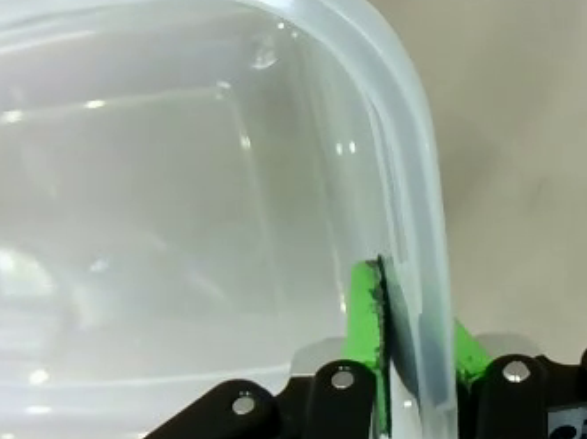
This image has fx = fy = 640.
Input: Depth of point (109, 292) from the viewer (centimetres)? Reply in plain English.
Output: Point (109, 292) sits about 22.9 cm away.
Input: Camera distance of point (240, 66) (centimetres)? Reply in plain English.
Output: I'd estimate 17.8 cm.
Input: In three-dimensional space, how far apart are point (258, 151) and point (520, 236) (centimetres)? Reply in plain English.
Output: It comes to 9.5 cm.
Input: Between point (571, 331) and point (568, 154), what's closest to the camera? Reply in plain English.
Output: It's point (568, 154).
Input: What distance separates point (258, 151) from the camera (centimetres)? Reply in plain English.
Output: It's roughly 19.3 cm from the lens.
